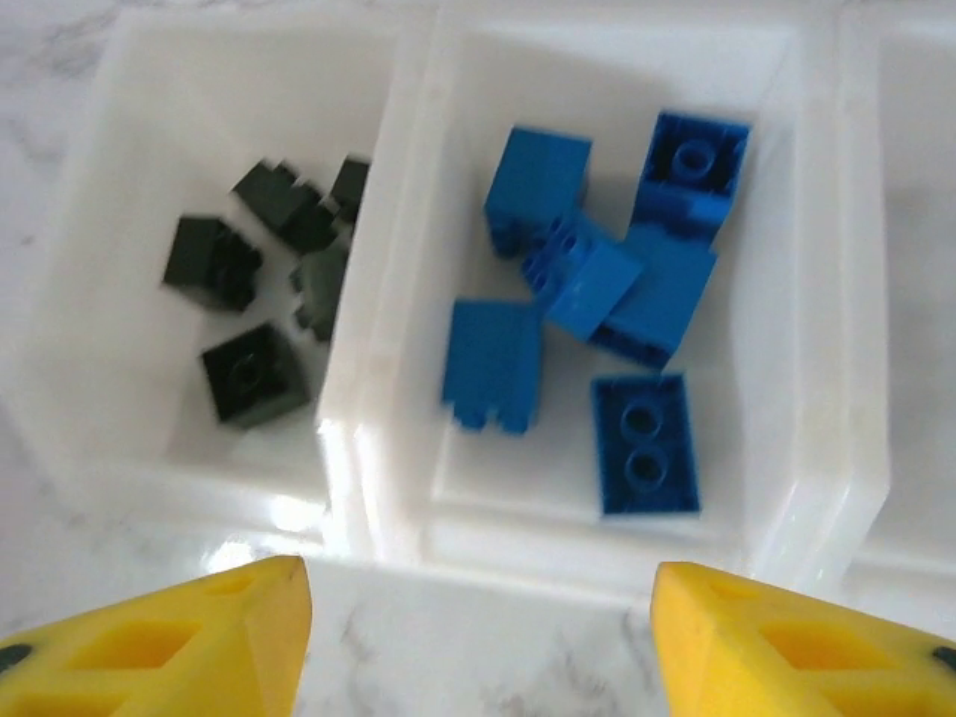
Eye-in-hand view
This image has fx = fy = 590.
is the blue brick at [539, 179] too wide for a gripper opening of 2 centimetres? Yes
Is the blue lego at [643, 421] too wide for a parallel gripper with a 2 centimetres stroke? Yes
Looking through the camera, how would the blue lego at [643, 421] have to move, left/right, up/down and forward/back, to end up at the blue brick at [539, 179]? [centimeters] Left by 3.3 centimetres, then up by 8.8 centimetres, then forward by 1.7 centimetres
